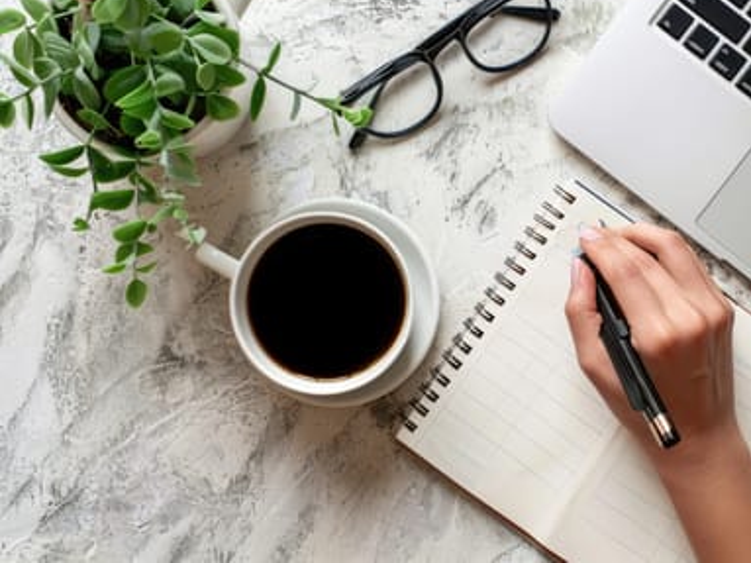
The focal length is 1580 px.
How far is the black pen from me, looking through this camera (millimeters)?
914 millimeters
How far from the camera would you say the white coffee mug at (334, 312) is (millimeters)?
924 millimeters
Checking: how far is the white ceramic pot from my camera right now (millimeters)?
870 millimeters
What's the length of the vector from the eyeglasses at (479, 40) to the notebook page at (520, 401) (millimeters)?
224 millimeters
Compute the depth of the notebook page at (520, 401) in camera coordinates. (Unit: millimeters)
966 millimeters
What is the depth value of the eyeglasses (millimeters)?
982 millimeters
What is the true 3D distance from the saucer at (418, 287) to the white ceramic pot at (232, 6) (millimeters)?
195 millimeters
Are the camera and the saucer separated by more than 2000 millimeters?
no
